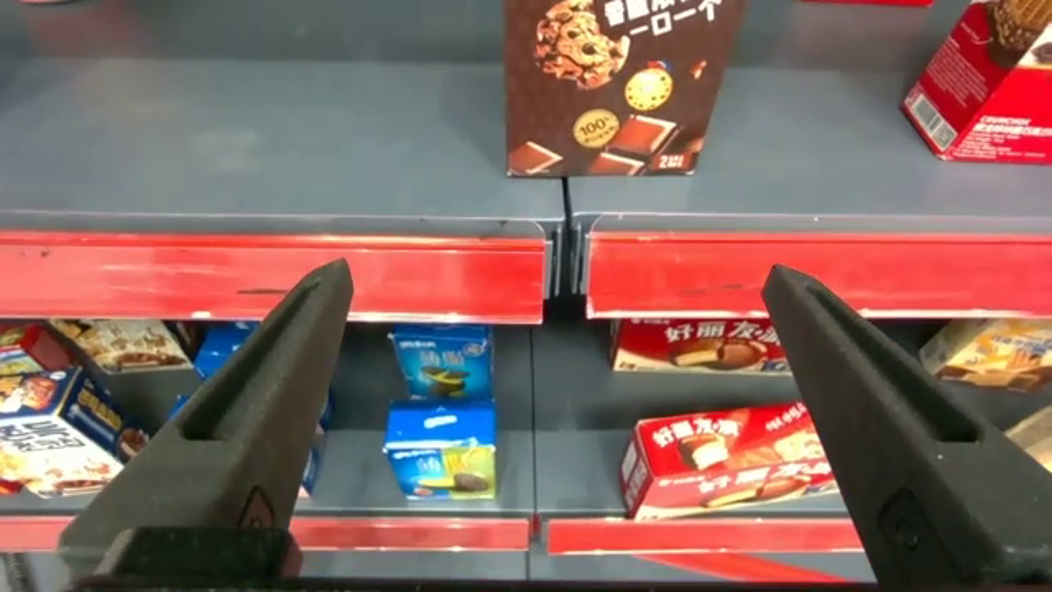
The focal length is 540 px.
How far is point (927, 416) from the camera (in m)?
0.083
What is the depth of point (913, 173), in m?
0.258
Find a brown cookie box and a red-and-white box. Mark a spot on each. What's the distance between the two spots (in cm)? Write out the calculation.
Brown cookie box: at (617, 83), depth: about 21.7 cm
Red-and-white box: at (995, 74), depth: about 23.6 cm
Gap across the image: about 17.2 cm
Depth gap = 23.6 - 21.7 = 1.9 cm
Distance = sqrt(gap across the image^2 + depth gap^2) = sqrt(17.2^2 + 1.9^2) = 17.3 cm
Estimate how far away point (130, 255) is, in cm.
23.8
